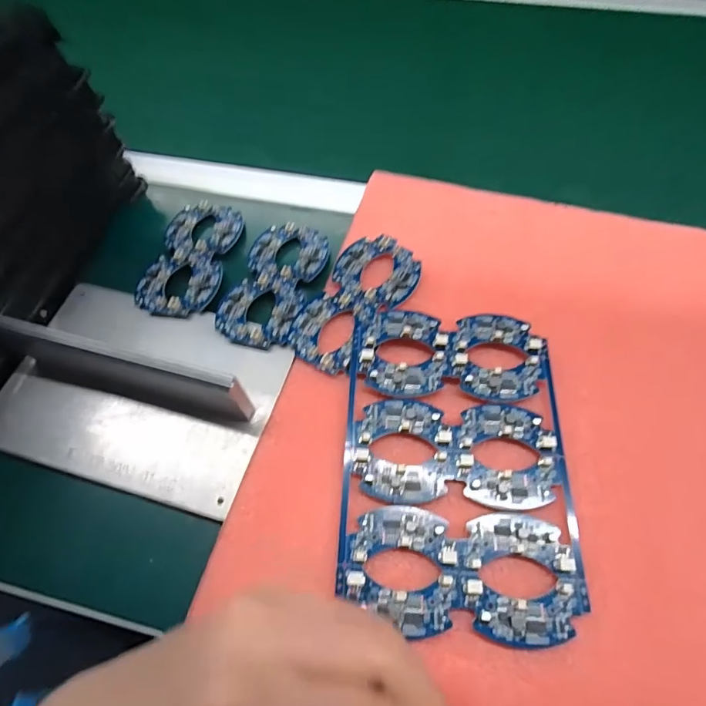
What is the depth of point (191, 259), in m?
0.377
